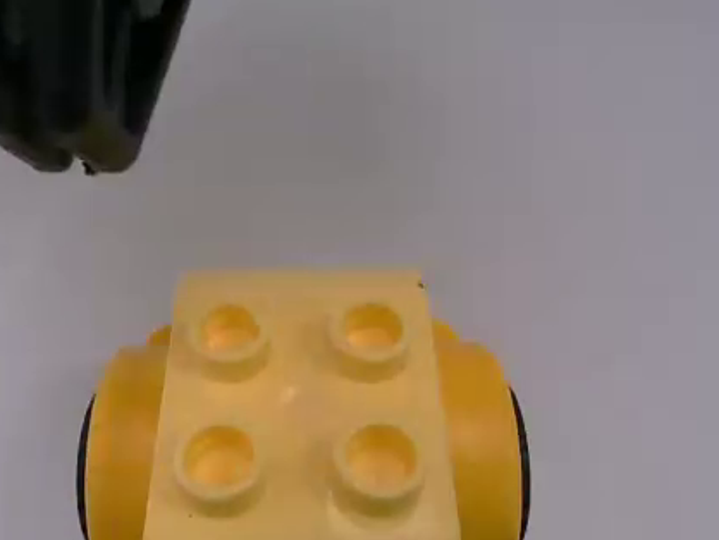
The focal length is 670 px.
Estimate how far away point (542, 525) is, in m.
0.111
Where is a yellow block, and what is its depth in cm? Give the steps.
Pixel: (301, 473)
Edges: (159, 429), (444, 429)
Size in the image = 444 - 159 = 285 px
Actual size ≈ 3.3 cm
Distance from the camera = focal length * actual size / size in the image = 670 * 3.3 / 285 = 7.8 cm
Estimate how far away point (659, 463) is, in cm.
11.5
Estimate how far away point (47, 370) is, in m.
0.136
